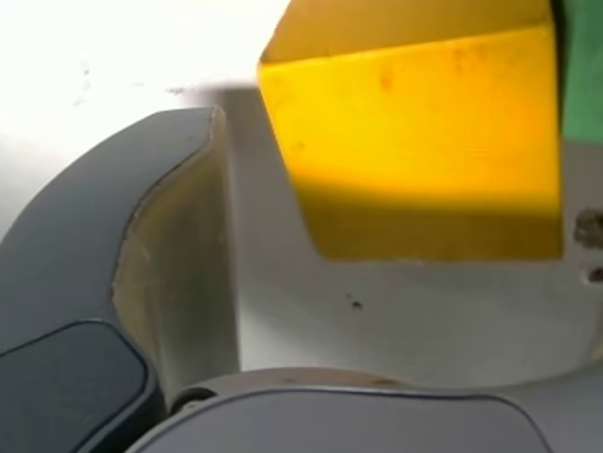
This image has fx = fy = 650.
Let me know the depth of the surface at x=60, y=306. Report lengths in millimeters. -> 77 mm
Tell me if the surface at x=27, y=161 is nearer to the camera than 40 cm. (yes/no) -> yes
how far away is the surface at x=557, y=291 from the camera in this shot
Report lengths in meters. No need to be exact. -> 0.17 m
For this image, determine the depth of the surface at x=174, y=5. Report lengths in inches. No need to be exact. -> 5 in
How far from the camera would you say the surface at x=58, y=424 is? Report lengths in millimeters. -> 64 mm
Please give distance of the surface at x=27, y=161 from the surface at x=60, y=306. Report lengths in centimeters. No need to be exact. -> 12 cm
